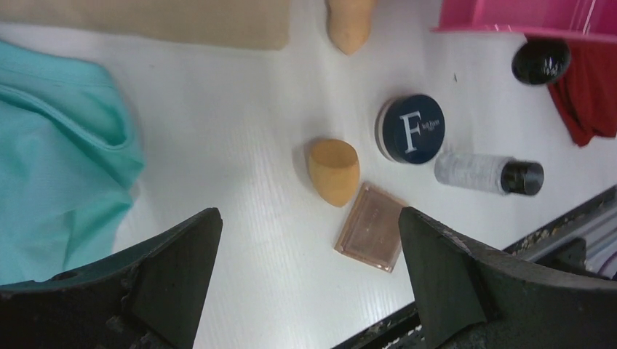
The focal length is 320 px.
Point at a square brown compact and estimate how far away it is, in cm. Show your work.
Position in the image: (369, 240)
Edge pixels: (362, 261), (391, 195)
Span in the image = sqrt((391 - 362)**2 + (261 - 195)**2) = 72 px
Physical span ~ 6.6 cm
Distance = focal length * physical span / span in the image = 320 * 6.6 / 72 = 29.3 cm
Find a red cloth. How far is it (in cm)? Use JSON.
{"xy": [583, 94], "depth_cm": 40.0}
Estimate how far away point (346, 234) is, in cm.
28.3
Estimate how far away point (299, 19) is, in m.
0.245
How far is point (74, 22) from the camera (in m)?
0.173
